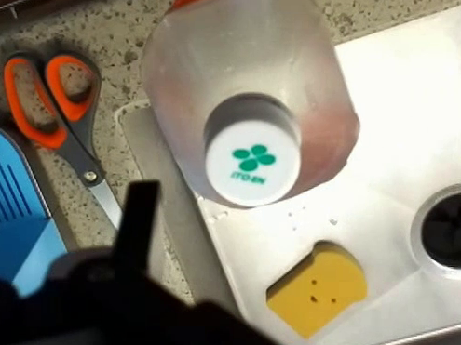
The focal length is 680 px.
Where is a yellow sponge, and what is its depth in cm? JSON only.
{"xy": [318, 289], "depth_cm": 72.6}
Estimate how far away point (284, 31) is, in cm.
24.5
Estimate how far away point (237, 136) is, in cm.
20.3
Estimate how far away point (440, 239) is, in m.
0.726
